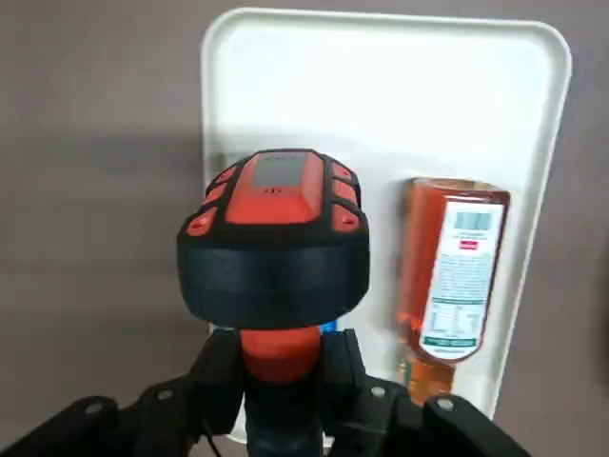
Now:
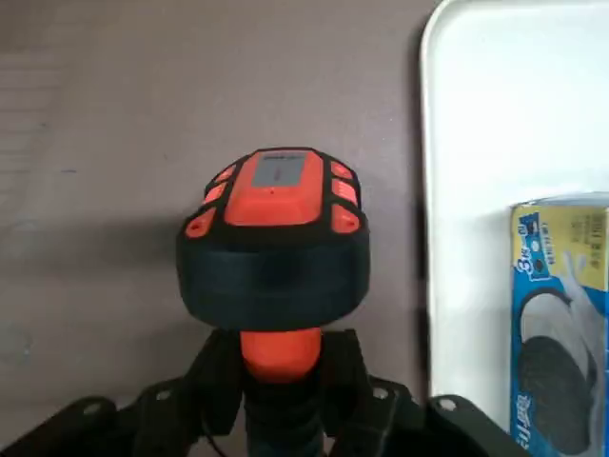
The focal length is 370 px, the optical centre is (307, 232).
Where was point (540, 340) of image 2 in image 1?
hidden
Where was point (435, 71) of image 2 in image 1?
[220, 67]
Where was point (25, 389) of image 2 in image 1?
out of view
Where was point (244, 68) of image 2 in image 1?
[86, 50]
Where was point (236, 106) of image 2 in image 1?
[82, 78]
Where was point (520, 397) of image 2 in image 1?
hidden
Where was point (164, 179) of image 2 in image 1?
[34, 125]
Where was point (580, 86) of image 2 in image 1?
[320, 88]
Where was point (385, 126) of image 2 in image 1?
[186, 103]
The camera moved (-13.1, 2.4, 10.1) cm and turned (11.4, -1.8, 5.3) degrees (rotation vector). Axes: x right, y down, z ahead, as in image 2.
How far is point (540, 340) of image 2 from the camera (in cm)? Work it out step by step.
In image 1: hidden, so can't triangulate
Estimated depth: about 17.9 cm
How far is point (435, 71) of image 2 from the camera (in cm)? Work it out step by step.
In image 1: (220, 67)
Lens distortion: small
Without the rotation = (220, 67) rotated by (-11.4, 1.8, -5.3) degrees = (227, 157)
Shift in x = 227 - 435 = -208 px
Pixels from centre = 227 - 307 = -80 px
Depth = (focal length * move right - pixels from centre * move ahead) / shift = (370 * (-13.1) - (-80) * 10.1) / (-208) = (-4847 - (-808)) / (-208) = -4039 / (-208) = 19.4 cm
